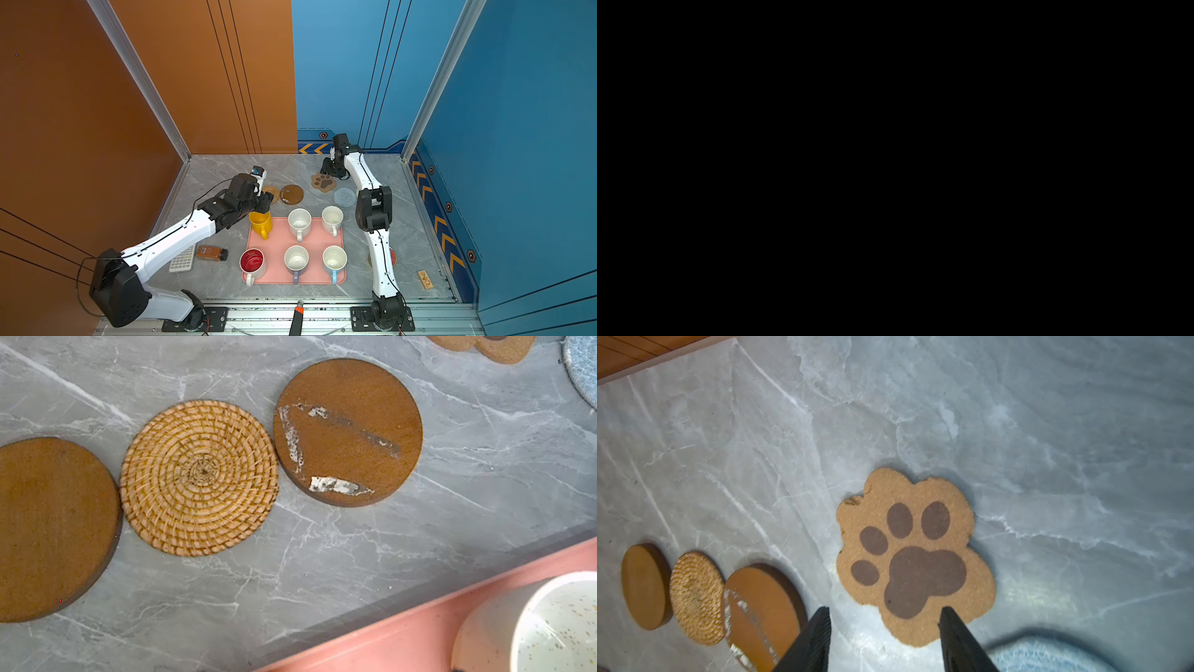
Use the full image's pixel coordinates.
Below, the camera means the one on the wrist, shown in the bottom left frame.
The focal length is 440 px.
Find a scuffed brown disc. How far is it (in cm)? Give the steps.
Position in the image: (347, 432)
Opposite edges: (275, 409), (419, 456)
Size in pixels = sqrt((419 - 275)^2 + (456 - 409)^2) = 151 px
Physical size: about 10.9 cm
Distance from the camera = focal length * physical size / size in pixels = 440 * 10.9 / 151 = 31.8 cm
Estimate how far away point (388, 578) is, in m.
0.291
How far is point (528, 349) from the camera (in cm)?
36.5
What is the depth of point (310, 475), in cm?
30.2
